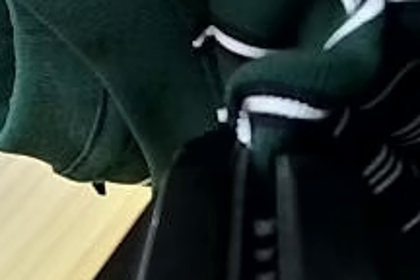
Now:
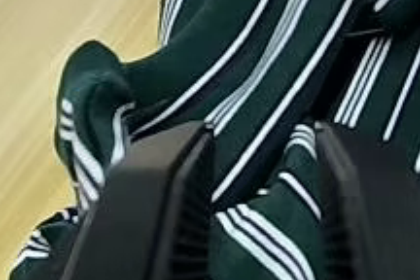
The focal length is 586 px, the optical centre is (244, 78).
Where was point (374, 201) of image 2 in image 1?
on the gripper
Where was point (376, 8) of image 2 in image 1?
moved
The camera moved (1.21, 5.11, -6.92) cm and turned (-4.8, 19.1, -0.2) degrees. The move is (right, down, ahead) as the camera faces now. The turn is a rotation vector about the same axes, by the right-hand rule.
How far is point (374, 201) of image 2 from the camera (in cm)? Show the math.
Match in image 1: it moves with the camera, so can't triangulate
Estimated depth ≈ 7.0 cm
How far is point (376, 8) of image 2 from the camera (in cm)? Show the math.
Match in image 1: it moved, so can't triangulate
Estimated depth ≈ 21.5 cm
